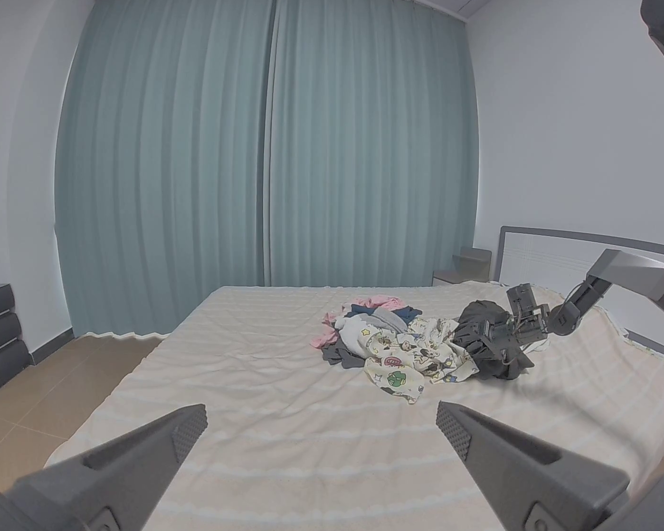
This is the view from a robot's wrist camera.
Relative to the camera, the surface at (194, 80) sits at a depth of 4 feet.
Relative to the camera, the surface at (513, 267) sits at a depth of 5 feet.
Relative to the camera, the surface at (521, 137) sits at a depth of 5 feet.
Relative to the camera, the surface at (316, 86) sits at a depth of 5 feet.
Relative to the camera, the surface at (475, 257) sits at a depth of 6 feet.
